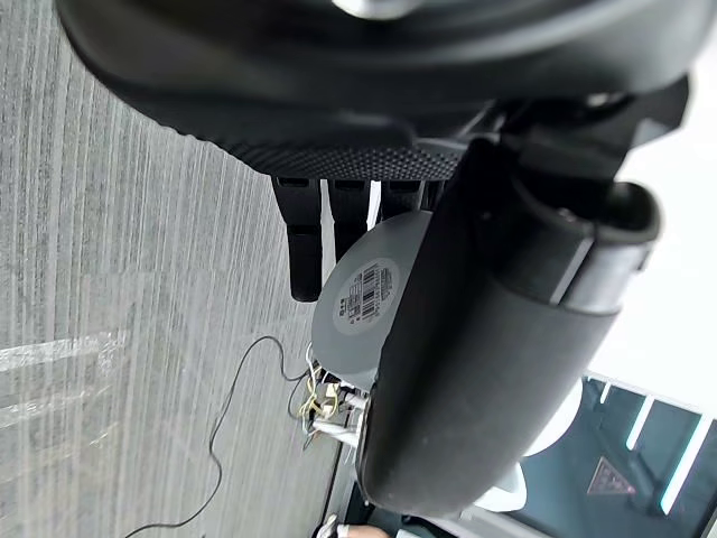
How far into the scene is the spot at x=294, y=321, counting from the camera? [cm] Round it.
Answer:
The depth is 137 cm.
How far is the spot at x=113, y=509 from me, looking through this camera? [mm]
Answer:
852 mm or so.
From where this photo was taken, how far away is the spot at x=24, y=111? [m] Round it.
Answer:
It's 0.51 m away.
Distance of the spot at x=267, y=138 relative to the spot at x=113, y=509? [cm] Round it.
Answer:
They're about 120 cm apart.
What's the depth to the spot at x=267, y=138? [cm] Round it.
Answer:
The camera is 6 cm from the spot at x=267, y=138.
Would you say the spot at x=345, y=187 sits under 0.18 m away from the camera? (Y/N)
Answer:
Y
